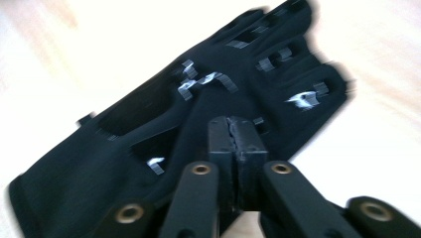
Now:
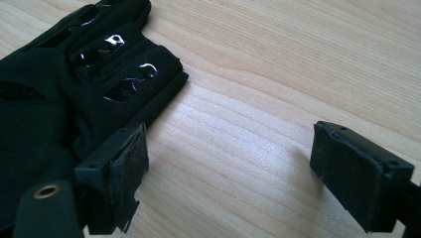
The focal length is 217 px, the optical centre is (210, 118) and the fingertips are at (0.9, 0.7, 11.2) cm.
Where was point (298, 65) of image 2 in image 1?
out of view
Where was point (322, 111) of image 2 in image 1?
out of view
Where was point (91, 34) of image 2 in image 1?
[272, 39]
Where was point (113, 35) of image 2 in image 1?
[289, 43]
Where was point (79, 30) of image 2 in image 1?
[264, 33]
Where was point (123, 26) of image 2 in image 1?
[297, 36]
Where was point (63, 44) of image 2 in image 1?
[251, 43]
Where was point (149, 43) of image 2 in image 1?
[316, 60]
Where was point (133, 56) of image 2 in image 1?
[307, 69]
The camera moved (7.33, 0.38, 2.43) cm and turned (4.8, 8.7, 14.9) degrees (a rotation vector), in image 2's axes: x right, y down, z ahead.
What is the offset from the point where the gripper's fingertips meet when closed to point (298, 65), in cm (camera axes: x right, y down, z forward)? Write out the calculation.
Match in image 1: out of view, so can't triangulate
Depth ≈ 13.4 cm
Right of the camera = (x - centre x) · depth / focal length = (298 - 210) · 13.4 / 217 = 5.4 cm
Down from the camera = (y - centre y) · depth / focal length = (65 - 118) · 13.4 / 217 = -3.3 cm
Offset = (right, down, depth) - fingertips = (5.4, -3.3, 13.4) - (0.9, 0.7, 11.2) = (4.5, -4.0, 2.2) cm
Is that point where the fingertips would close? no
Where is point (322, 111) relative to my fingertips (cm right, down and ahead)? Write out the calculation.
Match in image 1: out of view, so can't triangulate
Depth ≈ 11.8 cm
Right of the camera = (x - centre x) · depth / focal length = (322 - 210) · 11.8 / 217 = 6.1 cm
Down from the camera = (y - centre y) · depth / focal length = (111 - 118) · 11.8 / 217 = -0.4 cm
Offset = (right, down, depth) - fingertips = (6.1, -0.4, 11.8) - (0.9, 0.7, 11.2) = (5.2, -1.1, 0.6) cm
Is that point where the fingertips would close? no
